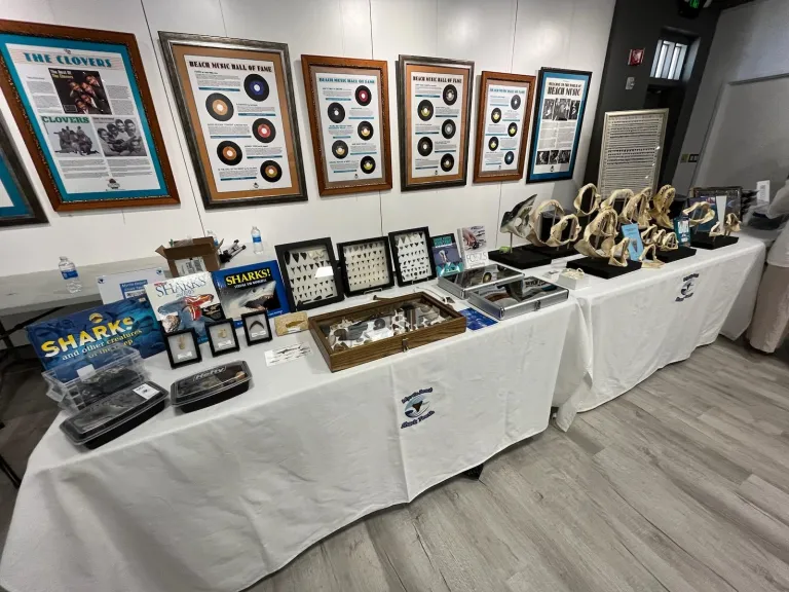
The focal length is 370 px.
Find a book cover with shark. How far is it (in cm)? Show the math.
Pixel: (251, 290)
Edge pixels: (217, 289), (284, 291)
Size in pixels = sqrt((284 - 217)^2 + (291 - 289)^2) = 67 px
True size: about 22.4 cm
Distance from the camera = focal length * true size / size in pixels = 370 * 22.4 / 67 = 123.7 cm
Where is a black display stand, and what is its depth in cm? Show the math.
Pixel: (604, 267)
Edge pixels: (572, 265), (640, 268)
Size in pixels = sqrt((640 - 572)^2 + (268 - 265)^2) = 68 px
True size: about 30.2 cm
Distance from the camera = focal length * true size / size in pixels = 370 * 30.2 / 68 = 164.3 cm
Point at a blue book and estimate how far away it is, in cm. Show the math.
Pixel: (97, 333)
Edge pixels: (31, 344), (157, 322)
Size in pixels = sqrt((157 - 31)^2 + (344 - 322)^2) = 128 px
True size: about 35.0 cm
Distance from the camera = focal length * true size / size in pixels = 370 * 35.0 / 128 = 101.2 cm
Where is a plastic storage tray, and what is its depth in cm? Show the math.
Pixel: (115, 415)
Edge pixels: (68, 437), (166, 392)
Size in pixels = sqrt((166 - 68)^2 + (437 - 392)^2) = 108 px
True size: about 26.2 cm
Distance from the camera = focal length * true size / size in pixels = 370 * 26.2 / 108 = 89.8 cm
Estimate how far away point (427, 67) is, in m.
1.866
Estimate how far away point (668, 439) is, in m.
1.578
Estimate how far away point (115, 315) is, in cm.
102.6
